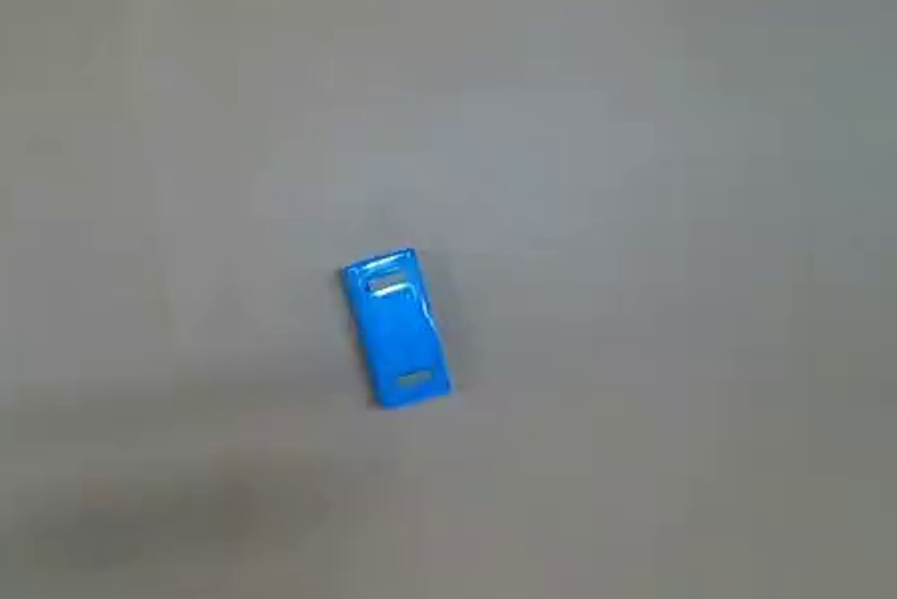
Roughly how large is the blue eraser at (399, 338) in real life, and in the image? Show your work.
Physical span: about 10.6 cm
Edge pixels: (377, 258), (417, 401)
Span in pixels = sqrt((417 - 377)^2 + (401 - 258)^2) = 148 px
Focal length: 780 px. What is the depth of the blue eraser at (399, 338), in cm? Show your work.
Depth = focal length * physical span / span in pixels = 780 * 10.6 / 148 = 55.9 cm
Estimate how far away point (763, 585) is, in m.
0.606
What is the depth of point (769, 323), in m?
0.586
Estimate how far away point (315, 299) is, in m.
0.583
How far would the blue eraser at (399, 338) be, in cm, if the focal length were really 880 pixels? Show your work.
Depth = focal length * physical span / span in pixels = 880 * 10.6 / 148 = 63.0 cm
